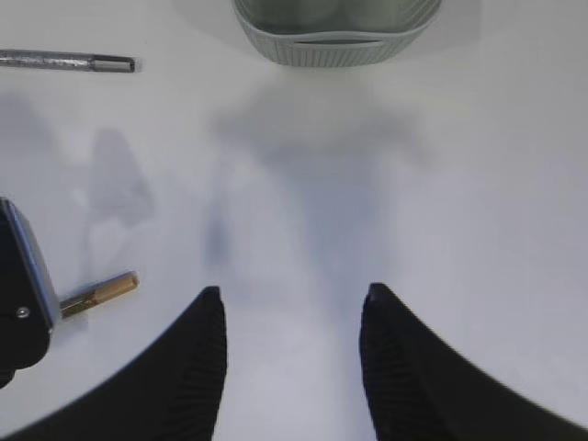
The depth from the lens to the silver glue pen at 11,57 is 39 centimeters.
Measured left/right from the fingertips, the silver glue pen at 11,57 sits 23 centimeters to the left.
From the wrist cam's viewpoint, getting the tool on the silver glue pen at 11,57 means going up.
